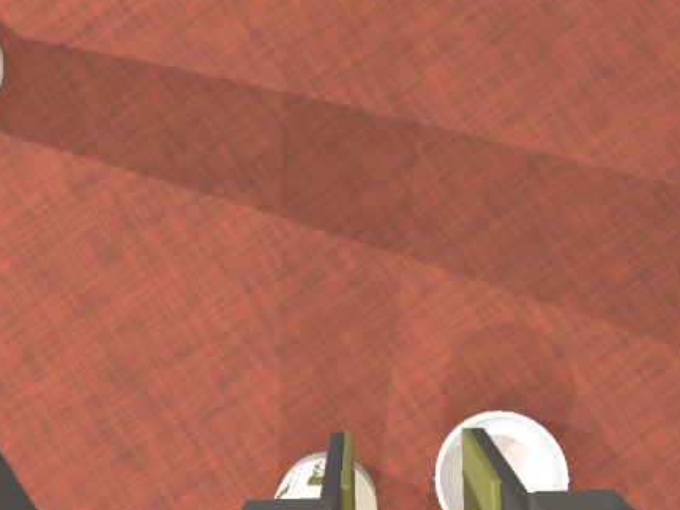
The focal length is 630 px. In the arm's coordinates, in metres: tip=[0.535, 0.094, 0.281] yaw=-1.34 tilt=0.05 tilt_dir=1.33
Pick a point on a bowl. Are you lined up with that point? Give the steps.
Bowl: pixel (516, 447)
Where the gripper would land: (395, 337)
Offset right in the image ~ 0.077 m
Offset up in the image ~ -0.074 m
Image right, in the arm's axes = (cos(yaw), sin(yaw)) = (cos(-1.34), sin(-1.34)) = (0.229, -0.973)
Image up, in the arm's axes = (-sin(yaw), cos(yaw)) = (0.973, 0.229)
Move = offset right * image right + offset up * image up = 0.077 * (0.229, -0.973) + (-0.074) * (0.973, 0.229) = (-0.054, -0.092) m
New position = tip + move = (0.535, 0.094) + (-0.054, -0.092) = (0.481, 0.002) m
Distance to move = sqrt((-0.054)**2 + (-0.092)**2) = 0.107 m
Lined up (within 0.02 m)? 0.107 >= 0.02, so no
